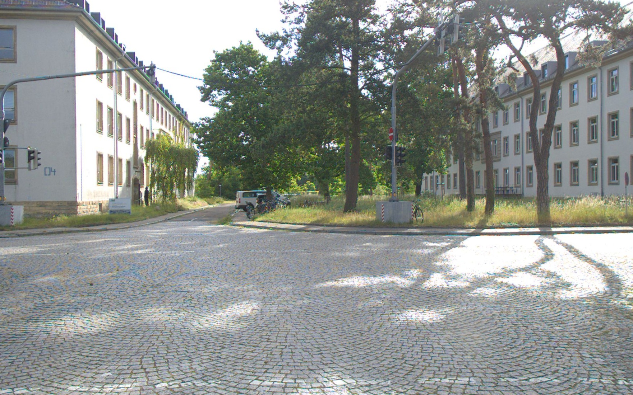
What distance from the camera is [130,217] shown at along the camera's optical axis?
3452 centimetres

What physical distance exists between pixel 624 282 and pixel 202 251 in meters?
9.94

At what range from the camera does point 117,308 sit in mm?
7786

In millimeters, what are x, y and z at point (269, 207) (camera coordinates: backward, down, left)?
(-38588, 616, 3117)

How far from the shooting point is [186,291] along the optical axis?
29.8 feet

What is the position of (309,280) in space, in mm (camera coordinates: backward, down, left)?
(-10387, 1408, 118)

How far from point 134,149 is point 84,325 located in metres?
46.9

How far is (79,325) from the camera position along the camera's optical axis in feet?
22.5

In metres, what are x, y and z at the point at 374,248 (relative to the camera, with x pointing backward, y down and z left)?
(-16.24, 1.37, -1.62)

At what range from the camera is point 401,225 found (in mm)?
25171

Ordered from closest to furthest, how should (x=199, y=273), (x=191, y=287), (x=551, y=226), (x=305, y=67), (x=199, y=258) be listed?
(x=191, y=287) → (x=199, y=273) → (x=199, y=258) → (x=551, y=226) → (x=305, y=67)

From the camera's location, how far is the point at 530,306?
26.5 ft

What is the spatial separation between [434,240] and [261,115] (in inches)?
1019

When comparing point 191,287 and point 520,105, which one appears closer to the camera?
point 191,287

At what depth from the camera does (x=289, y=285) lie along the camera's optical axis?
9.64 meters

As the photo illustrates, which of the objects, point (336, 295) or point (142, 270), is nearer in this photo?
point (336, 295)

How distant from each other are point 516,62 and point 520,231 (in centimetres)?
647

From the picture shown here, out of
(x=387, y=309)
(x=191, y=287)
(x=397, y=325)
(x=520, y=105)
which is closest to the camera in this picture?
(x=397, y=325)

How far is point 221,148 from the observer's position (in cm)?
4505

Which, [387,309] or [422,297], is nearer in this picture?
[387,309]

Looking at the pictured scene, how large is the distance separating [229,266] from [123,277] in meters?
2.35

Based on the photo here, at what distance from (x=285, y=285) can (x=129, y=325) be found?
3.34m

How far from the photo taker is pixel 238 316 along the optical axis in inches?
284
